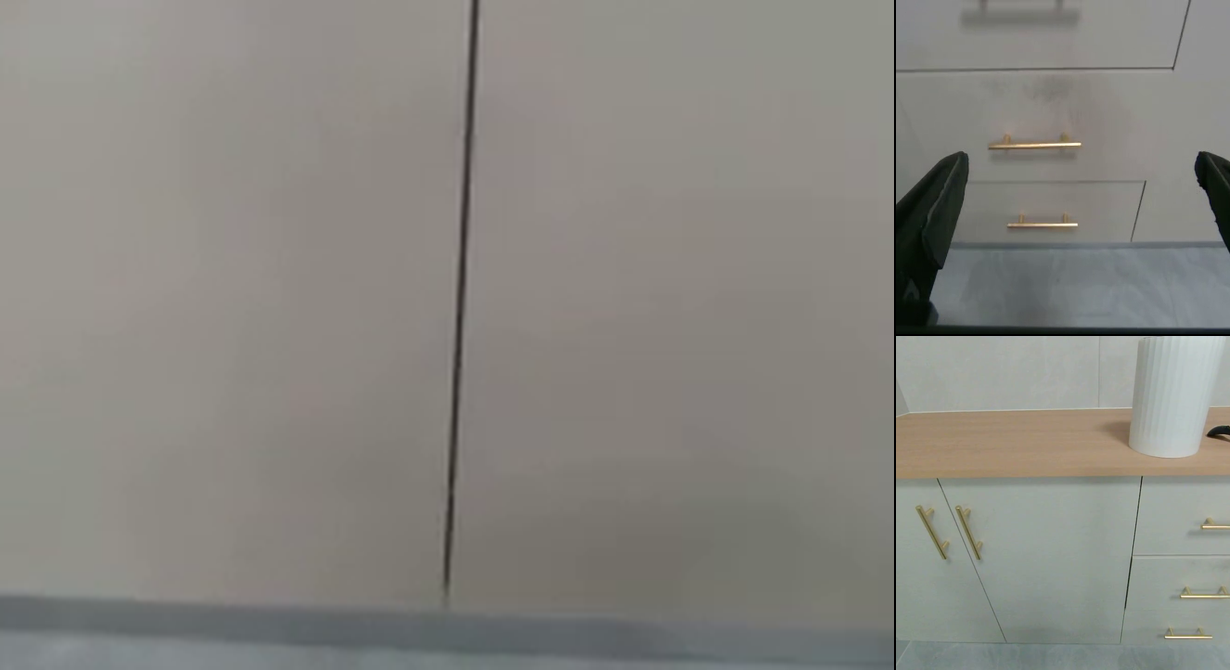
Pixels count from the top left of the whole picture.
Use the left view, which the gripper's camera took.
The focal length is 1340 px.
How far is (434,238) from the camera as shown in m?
0.532

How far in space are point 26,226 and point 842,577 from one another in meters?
0.435

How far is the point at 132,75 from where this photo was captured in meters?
0.476

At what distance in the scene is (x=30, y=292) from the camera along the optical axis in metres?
0.545

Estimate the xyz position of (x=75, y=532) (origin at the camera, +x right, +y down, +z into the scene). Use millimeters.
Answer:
(-184, 98, 651)

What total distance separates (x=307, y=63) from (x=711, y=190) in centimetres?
16.1

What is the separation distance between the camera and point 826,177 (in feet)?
1.701

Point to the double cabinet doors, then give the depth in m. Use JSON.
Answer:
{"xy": [892, 92], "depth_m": 0.493}

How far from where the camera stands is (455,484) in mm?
631

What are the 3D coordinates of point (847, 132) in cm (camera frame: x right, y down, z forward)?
(14.6, -7.4, 50.4)

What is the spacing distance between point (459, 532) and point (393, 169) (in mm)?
218

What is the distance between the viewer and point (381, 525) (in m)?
0.651

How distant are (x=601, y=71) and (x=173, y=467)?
0.276 m

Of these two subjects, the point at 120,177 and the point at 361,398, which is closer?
the point at 120,177

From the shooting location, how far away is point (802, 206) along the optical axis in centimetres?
52.7

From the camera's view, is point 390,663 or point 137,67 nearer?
point 137,67

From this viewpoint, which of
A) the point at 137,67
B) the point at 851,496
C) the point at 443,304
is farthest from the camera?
the point at 851,496

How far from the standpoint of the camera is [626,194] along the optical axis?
520 millimetres
